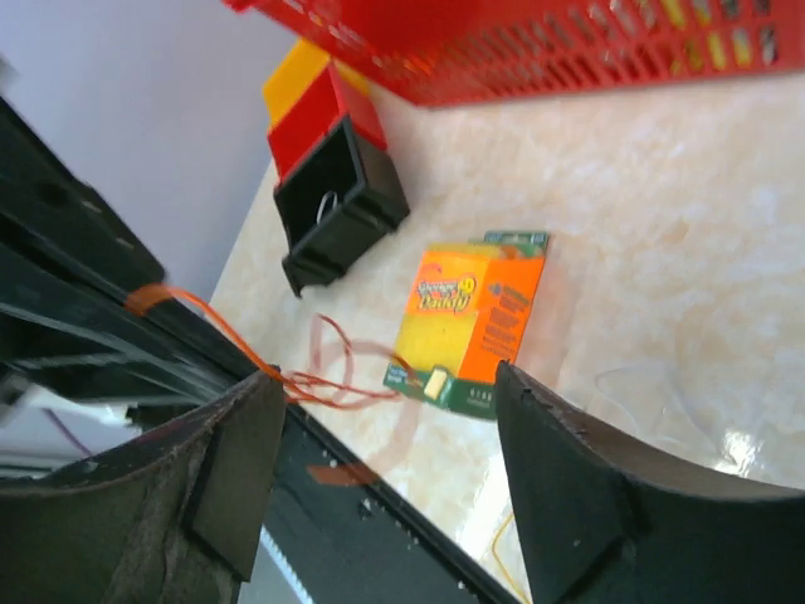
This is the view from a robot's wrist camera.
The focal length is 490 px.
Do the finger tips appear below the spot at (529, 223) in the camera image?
Yes.
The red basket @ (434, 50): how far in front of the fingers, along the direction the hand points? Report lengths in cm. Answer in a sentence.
Counting only the direction the gripper points, the red basket @ (434, 50) is ahead of the jaw tips by 36.2 centimetres.
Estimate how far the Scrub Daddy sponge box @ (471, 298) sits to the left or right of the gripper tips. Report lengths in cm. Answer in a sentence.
To be in line with the Scrub Daddy sponge box, the fingertips should slide 5.4 centimetres right.
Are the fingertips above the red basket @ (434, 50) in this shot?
No.
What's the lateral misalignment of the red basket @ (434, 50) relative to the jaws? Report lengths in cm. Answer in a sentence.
Measured left/right from the fingertips, the red basket @ (434, 50) sits 3.3 centimetres right.
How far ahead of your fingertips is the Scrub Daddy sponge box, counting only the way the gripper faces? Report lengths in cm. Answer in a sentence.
Only counting the approach direction, the Scrub Daddy sponge box is forward of the fingertip plane by 15.4 centimetres.
